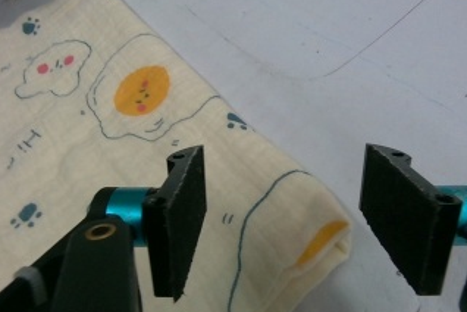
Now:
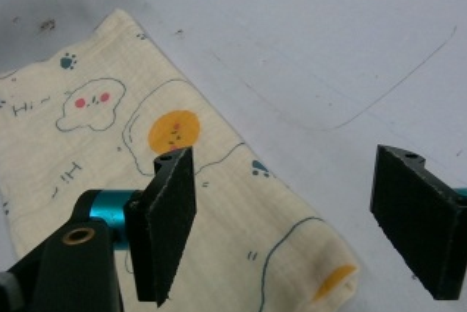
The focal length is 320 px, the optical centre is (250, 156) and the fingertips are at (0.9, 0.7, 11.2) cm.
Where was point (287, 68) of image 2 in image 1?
[269, 17]
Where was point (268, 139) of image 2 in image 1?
[247, 91]
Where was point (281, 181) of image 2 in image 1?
[260, 134]
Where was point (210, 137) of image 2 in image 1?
[181, 91]
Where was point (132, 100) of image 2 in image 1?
[98, 61]
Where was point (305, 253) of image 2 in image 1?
[288, 211]
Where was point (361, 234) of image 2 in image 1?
[354, 188]
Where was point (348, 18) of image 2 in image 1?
out of view
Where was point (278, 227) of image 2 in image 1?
[257, 184]
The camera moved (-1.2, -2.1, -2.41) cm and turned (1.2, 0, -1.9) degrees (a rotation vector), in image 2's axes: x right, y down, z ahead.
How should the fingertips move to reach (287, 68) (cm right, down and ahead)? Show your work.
Match in image 1: (269, 17)
Lens distortion: small
With the camera's turn undone = (269, 17) rotated by (-1.2, 0, 1.9) degrees = (273, 26)
Shift in y = 26 - 68 = -42 px
Pixels from centre = 26 - 156 = -130 px
Depth = (focal length * move down - pixels from centre * move ahead) / shift = (320 * (-2.1) - (-130) * (-2.41)) / (-42) = (-672 - 313.3) / (-42) = -985.3 / (-42) = 23.5 cm
Right of the camera = (x - centre x) * depth / focal length = (287 - 250) * 23.5 / 320 = 2.7 cm
Down from the camera = (y - centre y) * depth / focal length = (68 - 156) * 23.5 / 320 = -6.5 cm
From the fingertips = (right, down, depth) - fingertips = (2.7, -6.5, 23.5) - (0.9, 0.7, 11.2) = (1.8, -7.2, 12.3) cm
Is that point where the fingertips would close? no
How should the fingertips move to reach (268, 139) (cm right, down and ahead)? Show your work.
Match in image 1: (247, 91)
Lens distortion: small
With the camera's turn undone = (247, 91) rotated by (-1.2, 0, 1.9) degrees = (249, 98)
Shift in y = 98 - 139 = -41 px
Pixels from centre = 98 - 156 = -58 px
Depth = (focal length * move down - pixels from centre * move ahead) / shift = (320 * (-2.1) - (-58) * (-2.41)) / (-41) = (-672 - 139.78) / (-41) = -811.78 / (-41) = 19.8 cm
Right of the camera = (x - centre x) * depth / focal length = (268 - 250) * 19.8 / 320 = 1.1 cm
Down from the camera = (y - centre y) * depth / focal length = (139 - 156) * 19.8 / 320 = -1.1 cm
From the fingertips = (right, down, depth) - fingertips = (1.1, -1.1, 19.8) - (0.9, 0.7, 11.2) = (0.2, -1.8, 8.6) cm
Is that point where the fingertips would close? no
